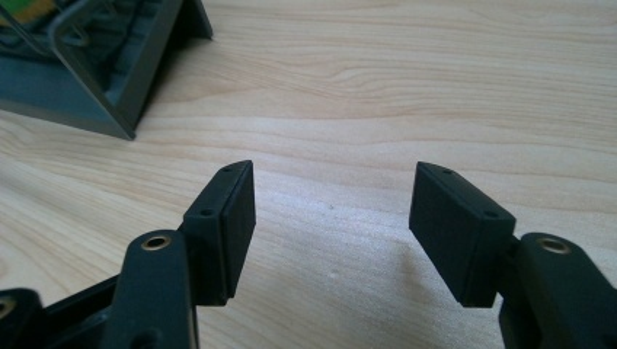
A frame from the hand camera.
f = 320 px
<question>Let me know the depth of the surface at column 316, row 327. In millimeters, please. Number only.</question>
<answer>110</answer>
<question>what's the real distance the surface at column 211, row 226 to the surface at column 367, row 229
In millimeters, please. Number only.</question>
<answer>73</answer>
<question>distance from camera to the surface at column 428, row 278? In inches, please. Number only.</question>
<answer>4</answer>
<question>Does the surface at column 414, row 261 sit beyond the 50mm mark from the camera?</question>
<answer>yep</answer>
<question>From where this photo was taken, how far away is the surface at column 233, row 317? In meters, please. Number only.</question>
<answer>0.11</answer>
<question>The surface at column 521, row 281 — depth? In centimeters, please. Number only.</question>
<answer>6</answer>
